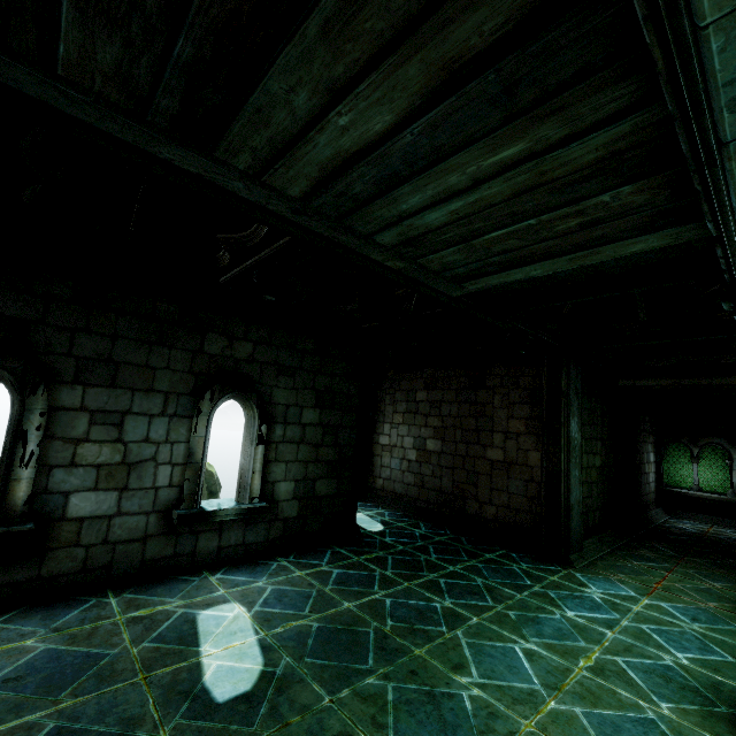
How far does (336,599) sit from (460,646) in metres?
1.78

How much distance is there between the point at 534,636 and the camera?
4660mm

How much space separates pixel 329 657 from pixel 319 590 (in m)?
1.55

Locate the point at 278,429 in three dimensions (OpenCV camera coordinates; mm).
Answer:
(-1681, 1161, 6941)

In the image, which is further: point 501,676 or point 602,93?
point 501,676

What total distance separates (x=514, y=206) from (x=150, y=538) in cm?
636

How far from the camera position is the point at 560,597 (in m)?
5.86

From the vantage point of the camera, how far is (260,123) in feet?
7.79

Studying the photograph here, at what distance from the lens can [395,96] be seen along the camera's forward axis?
2098mm

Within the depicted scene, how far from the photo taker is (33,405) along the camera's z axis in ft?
15.4

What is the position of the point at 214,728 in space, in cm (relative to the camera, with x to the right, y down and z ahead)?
(-123, 289, 295)

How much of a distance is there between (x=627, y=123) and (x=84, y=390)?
6357 mm

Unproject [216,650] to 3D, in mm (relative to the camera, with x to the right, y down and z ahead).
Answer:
(-1608, 3001, 3912)

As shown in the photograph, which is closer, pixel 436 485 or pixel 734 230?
pixel 734 230

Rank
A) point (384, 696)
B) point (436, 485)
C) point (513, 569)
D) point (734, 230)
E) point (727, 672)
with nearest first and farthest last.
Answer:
1. point (734, 230)
2. point (384, 696)
3. point (727, 672)
4. point (513, 569)
5. point (436, 485)

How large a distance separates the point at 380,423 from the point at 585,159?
10.4 m

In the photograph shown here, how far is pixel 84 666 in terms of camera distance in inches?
139

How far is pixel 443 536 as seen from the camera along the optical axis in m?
8.63

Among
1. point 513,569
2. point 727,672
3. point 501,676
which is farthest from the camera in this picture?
point 513,569

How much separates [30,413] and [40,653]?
8.78ft

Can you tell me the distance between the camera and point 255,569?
5992 mm

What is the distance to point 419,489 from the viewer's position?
10.7 meters

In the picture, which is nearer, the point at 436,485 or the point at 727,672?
the point at 727,672
